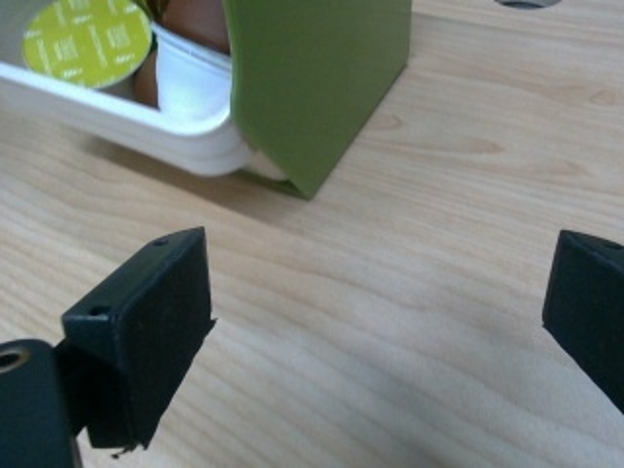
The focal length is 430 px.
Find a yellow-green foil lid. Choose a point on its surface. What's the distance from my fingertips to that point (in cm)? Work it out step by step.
Where the fingertips would meet: at (368, 258), depth ≈ 11.2 cm
Yellow-green foil lid: at (86, 41), depth ≈ 17.8 cm
Ahead = object depth − fingertip depth = 17.8 − 11.2 = 6.6 cm
Right of the fingertips ≈ -11.4 cm
Down from the fingertips ≈ -8.8 cm
Total distance = √(ahead² + right² + down²) = √(6.6² + (-11.4)² + (-8.8)²) = 15.8 cm
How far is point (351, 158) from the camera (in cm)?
20.4
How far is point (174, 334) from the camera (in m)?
0.08
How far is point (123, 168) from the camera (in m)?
0.21
